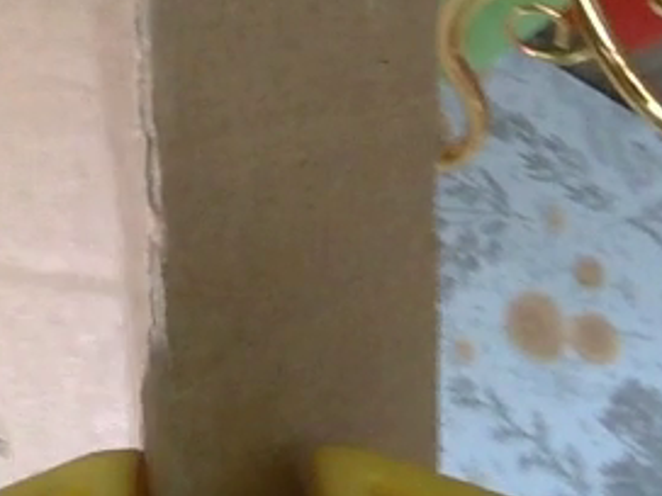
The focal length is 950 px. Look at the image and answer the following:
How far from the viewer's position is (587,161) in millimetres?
611

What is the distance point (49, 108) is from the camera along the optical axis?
0.139m

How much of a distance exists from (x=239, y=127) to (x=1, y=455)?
0.327 feet

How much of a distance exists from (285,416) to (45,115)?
0.232ft

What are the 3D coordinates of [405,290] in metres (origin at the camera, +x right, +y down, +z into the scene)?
(0.008, 0.005, 0.111)

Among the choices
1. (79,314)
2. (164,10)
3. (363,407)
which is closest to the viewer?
(164,10)

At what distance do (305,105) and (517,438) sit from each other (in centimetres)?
47.1

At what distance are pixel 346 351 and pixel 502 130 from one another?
50.3cm

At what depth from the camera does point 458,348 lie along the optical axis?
0.535 meters

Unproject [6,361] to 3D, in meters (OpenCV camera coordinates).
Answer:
(-0.054, 0.019, 0.155)

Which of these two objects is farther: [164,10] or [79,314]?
[79,314]

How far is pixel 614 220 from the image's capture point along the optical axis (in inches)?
24.01

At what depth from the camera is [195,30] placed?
7.9 centimetres

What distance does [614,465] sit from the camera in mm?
565

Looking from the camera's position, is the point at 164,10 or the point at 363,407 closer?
the point at 164,10

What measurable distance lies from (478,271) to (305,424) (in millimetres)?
466

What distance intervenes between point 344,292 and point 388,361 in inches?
0.48

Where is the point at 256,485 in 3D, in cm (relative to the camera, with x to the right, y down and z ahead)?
(-0.7, 2.1, 9.0)

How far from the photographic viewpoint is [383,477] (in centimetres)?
8.5

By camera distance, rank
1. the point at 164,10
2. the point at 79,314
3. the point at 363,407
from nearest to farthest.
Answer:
the point at 164,10 → the point at 363,407 → the point at 79,314

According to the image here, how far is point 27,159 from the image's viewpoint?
0.469 feet

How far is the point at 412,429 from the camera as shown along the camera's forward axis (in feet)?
0.371
